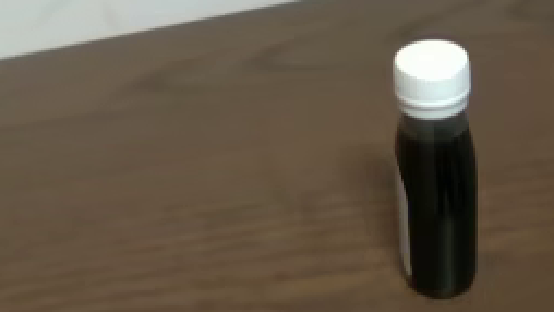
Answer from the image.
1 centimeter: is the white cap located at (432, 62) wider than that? Yes.
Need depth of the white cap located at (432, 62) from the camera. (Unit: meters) 0.277 meters.
